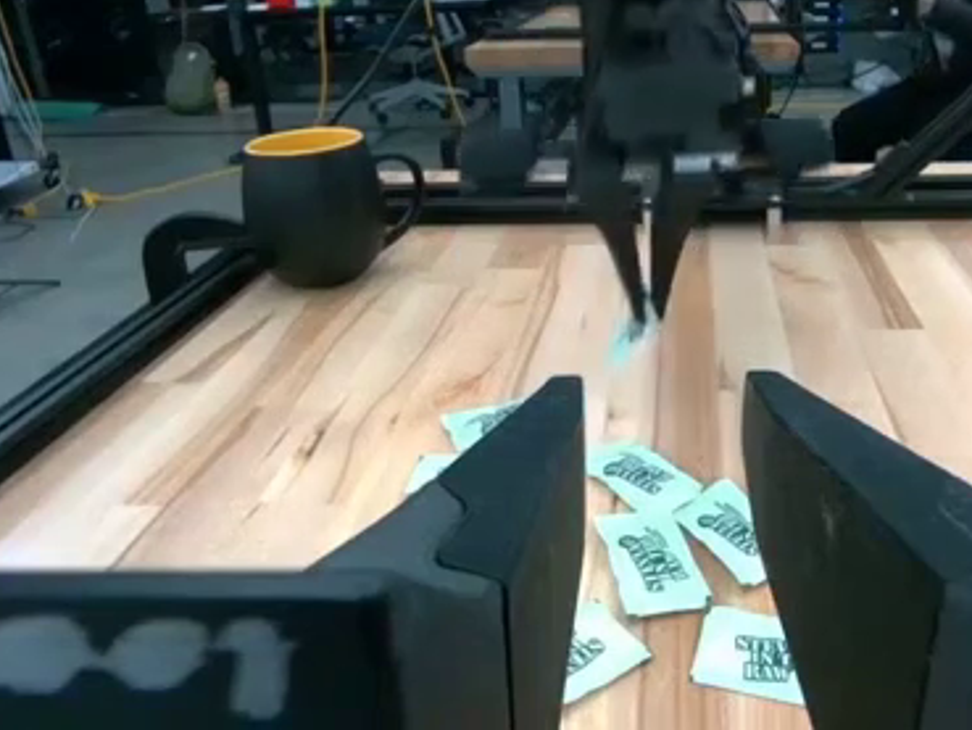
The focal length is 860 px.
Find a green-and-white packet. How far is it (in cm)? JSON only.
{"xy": [659, 581], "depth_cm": 33.8}
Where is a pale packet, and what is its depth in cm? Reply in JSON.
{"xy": [644, 478], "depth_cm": 40.4}
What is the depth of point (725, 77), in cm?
36.9
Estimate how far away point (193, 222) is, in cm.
66.6
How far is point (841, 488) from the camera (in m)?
0.07
